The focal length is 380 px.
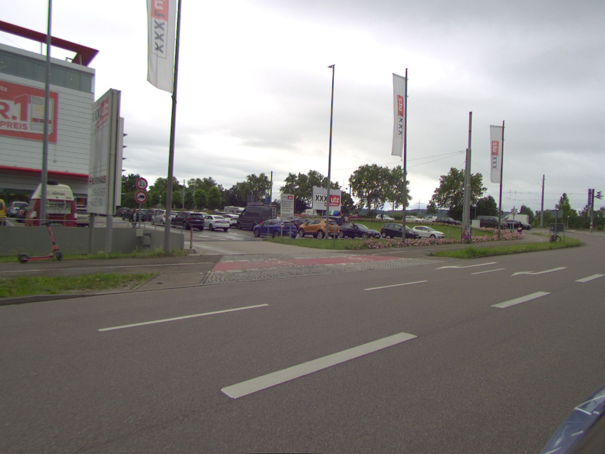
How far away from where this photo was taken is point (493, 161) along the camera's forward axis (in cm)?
3501

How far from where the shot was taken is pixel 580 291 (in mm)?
9287

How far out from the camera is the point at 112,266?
35.5 ft

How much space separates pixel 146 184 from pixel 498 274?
15.7 m

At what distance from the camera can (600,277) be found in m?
12.0

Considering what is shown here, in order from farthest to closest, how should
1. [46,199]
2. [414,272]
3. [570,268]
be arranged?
[46,199], [570,268], [414,272]

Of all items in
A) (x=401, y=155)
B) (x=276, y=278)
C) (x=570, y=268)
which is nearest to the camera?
(x=276, y=278)

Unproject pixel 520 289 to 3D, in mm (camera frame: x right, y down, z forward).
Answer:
(5346, 1483, 9509)

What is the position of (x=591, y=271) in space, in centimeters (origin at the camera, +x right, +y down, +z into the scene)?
(1020, 151, 1378)

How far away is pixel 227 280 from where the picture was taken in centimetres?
996

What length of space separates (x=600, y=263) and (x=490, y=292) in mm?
11464

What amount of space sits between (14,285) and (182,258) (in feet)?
20.3

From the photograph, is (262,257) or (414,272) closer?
(414,272)

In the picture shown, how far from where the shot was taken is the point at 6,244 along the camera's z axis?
15.8 metres

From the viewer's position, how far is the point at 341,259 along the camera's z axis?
53.0ft

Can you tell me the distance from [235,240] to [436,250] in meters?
12.1

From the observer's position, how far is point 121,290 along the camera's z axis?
26.4 ft

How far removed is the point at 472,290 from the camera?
924 centimetres

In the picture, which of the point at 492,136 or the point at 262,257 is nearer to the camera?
the point at 262,257

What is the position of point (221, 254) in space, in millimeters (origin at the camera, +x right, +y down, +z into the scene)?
(-3369, 1071, 15400)

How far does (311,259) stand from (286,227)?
1219cm

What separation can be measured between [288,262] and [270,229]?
1419cm

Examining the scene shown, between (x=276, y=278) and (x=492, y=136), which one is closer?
(x=276, y=278)
